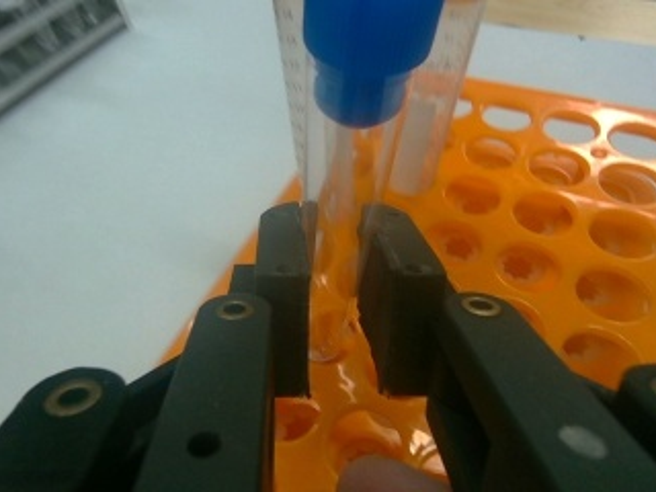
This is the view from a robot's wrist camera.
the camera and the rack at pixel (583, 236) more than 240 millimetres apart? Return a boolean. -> false
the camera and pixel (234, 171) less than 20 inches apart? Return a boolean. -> true
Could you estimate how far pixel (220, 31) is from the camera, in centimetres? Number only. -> 33.6
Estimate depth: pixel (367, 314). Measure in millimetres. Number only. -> 92
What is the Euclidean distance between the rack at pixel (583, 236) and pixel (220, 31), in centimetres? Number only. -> 30.0
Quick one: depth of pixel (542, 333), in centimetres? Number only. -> 12.4
